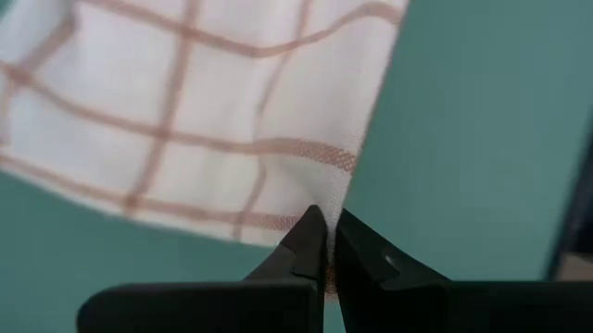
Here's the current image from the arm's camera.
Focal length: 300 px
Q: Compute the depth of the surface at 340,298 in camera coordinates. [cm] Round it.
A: That's 9 centimetres.
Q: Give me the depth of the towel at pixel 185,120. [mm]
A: It's about 138 millimetres away.
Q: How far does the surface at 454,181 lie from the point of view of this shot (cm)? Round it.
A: The surface at 454,181 sits about 16 centimetres away.
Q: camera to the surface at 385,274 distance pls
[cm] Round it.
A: I'd say 6 centimetres.
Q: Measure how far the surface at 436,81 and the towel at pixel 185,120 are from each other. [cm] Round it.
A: About 13 centimetres apart.
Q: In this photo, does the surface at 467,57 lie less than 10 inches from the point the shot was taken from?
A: yep
